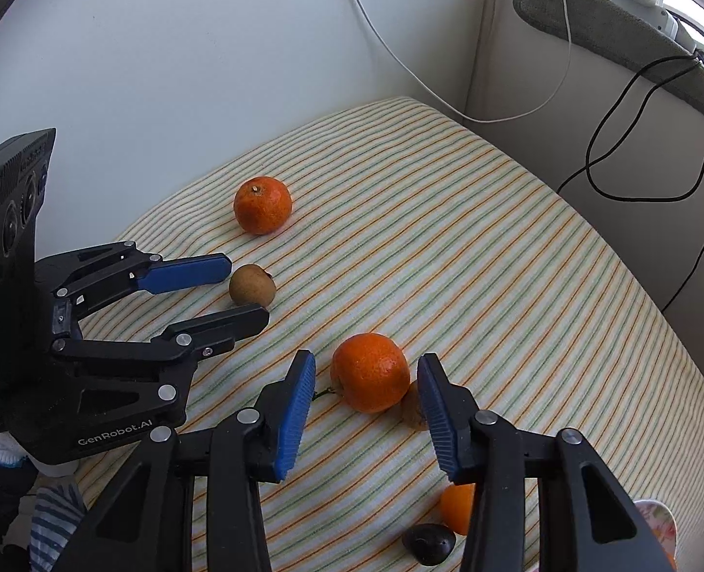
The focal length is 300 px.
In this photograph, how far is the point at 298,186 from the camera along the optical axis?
0.702ft

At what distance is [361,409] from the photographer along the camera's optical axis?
0.126 m

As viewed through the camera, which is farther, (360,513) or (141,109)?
(141,109)

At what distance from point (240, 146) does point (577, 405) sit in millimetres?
322

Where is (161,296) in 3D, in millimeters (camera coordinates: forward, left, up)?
(172, 129, -7)

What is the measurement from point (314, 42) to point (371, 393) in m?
0.270

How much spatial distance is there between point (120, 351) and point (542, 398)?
0.202m

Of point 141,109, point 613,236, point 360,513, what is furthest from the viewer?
point 613,236

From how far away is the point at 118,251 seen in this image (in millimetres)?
136

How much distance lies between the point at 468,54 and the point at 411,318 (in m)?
0.368

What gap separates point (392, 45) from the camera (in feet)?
0.765

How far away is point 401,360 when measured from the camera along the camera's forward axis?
126 millimetres

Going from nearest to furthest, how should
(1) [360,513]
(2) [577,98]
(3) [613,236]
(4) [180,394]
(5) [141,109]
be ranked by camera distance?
(4) [180,394], (1) [360,513], (5) [141,109], (2) [577,98], (3) [613,236]

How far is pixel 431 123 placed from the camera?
0.811 ft

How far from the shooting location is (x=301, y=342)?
0.512 ft

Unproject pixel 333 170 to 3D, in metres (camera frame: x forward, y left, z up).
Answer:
(0.220, 0.015, 0.090)

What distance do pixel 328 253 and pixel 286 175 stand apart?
8.6 cm

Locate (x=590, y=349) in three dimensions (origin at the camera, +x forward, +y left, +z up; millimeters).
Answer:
(139, -148, -40)

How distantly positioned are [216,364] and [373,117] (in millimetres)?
249

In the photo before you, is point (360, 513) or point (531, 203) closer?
point (360, 513)

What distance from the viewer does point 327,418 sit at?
136 mm

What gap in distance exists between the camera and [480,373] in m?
0.142

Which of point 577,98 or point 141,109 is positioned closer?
point 141,109
